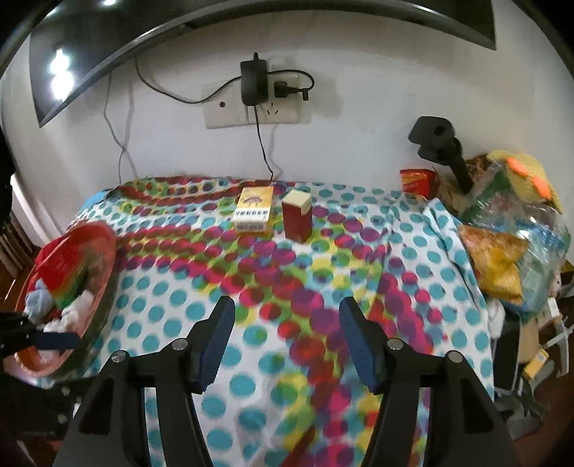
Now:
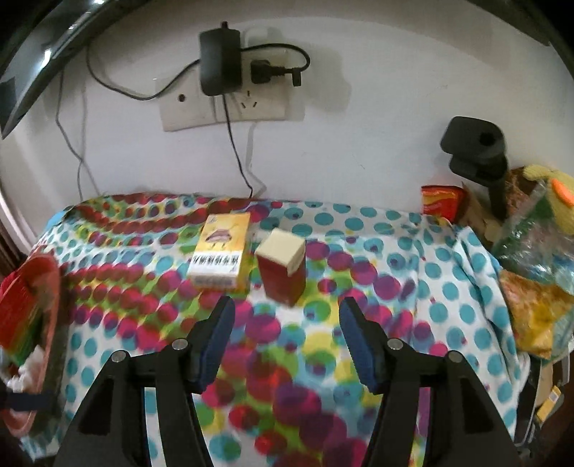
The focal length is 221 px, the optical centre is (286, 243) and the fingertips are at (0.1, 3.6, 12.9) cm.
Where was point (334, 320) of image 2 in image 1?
[332, 251]
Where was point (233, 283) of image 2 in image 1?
[264, 227]
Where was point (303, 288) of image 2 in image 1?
[310, 232]
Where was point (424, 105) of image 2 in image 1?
[397, 109]
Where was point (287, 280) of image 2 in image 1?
[300, 219]
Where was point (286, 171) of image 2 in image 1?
[298, 160]
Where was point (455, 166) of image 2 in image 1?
[422, 153]
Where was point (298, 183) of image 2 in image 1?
[307, 169]
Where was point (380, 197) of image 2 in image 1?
[368, 179]
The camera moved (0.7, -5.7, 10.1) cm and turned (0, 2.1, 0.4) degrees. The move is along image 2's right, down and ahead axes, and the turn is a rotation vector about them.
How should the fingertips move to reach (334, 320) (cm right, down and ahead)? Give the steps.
Match in image 1: (332, 251)
Lens distortion: too large to triangulate
Depth by eye ≈ 18.1 cm
Right of the camera ≈ 4.2 cm
Down from the camera ≈ 6.7 cm
Offset = (right, down, depth) − fingertips = (4.2, 6.7, 18.1) − (0.1, 3.6, 12.9) = (4.1, 3.1, 5.2) cm
Between the fingers? no
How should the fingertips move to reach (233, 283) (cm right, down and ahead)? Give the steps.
Match in image 1: (264, 227)
Lens distortion: small
Without the rotation = (264, 227) rotated by (0, -2.1, -0.4) degrees = (256, 227)
Disparity in y = 227 − 283 = -56 px
Pixels from centre = 227 − 243 = -16 px
Depth = (focal length × move down − pixels from centre × move ahead) / disparity = (221 × (-5.7) − (-16) × 10.1) / (-56) = (-1259.7 − (-161.6)) / (-56) = -1098.1 / (-56) = 19.6 cm
Right of the camera = (x − centre x) × depth / focal length = (233 − 286) × 19.6 / 221 = -4.7 cm
Down from the camera = (y − centre y) × depth / focal length = (283 − 243) × 19.6 / 221 = 3.5 cm
Offset = (right, down, depth) − fingertips = (-4.7, 3.5, 19.6) − (0.1, 3.6, 12.9) = (-4.8, -0.1, 6.7) cm
Between the fingers? no
